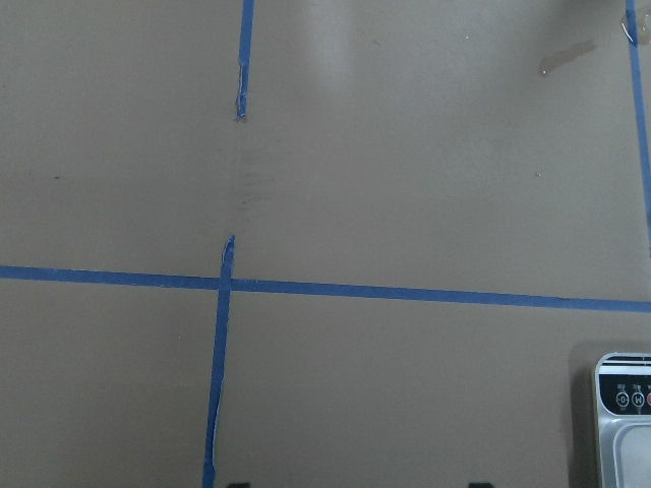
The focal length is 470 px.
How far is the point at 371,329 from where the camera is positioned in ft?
1.317

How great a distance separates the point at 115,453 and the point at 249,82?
1.069 feet

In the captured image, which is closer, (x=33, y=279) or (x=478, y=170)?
(x=33, y=279)

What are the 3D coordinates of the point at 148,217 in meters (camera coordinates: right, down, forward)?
(-0.148, -0.025, 0.394)

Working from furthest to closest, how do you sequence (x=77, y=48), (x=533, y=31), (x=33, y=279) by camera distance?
(x=533, y=31)
(x=77, y=48)
(x=33, y=279)

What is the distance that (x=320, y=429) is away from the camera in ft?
1.251

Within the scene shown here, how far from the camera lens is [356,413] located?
0.387 m

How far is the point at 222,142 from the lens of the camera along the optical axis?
0.414 meters

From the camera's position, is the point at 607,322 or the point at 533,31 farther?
the point at 533,31

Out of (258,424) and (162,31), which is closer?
(258,424)

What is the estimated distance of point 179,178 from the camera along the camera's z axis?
40.3 centimetres

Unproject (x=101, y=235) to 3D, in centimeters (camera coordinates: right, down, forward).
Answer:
(-18.3, -0.9, 38.6)

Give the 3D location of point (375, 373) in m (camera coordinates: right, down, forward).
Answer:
(0.042, 0.106, 0.395)

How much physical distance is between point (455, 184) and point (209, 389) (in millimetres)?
279

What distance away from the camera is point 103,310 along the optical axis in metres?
0.376

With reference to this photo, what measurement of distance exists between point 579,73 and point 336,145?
26.4cm

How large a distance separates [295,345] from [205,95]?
0.232 m

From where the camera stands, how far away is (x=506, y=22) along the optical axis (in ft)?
1.557

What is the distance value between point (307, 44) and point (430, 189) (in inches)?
6.99

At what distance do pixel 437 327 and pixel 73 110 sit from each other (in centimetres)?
36.3

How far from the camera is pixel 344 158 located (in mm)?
426

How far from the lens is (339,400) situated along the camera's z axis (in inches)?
15.25

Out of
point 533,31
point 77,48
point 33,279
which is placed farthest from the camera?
point 533,31
